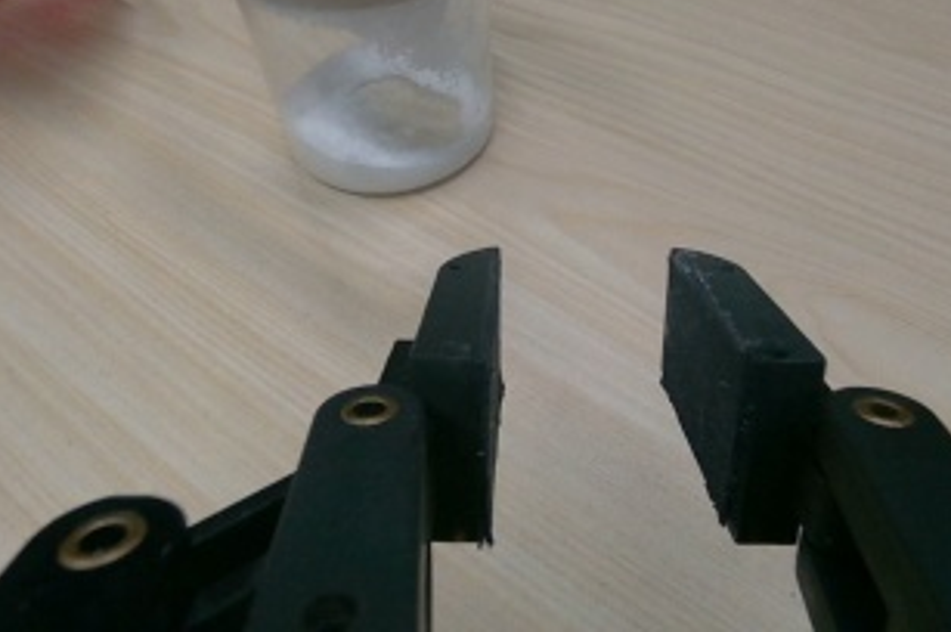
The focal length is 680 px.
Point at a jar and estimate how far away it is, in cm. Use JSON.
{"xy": [370, 41], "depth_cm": 19.9}
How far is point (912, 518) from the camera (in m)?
0.06
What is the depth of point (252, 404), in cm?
19.1
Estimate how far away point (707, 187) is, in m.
0.24
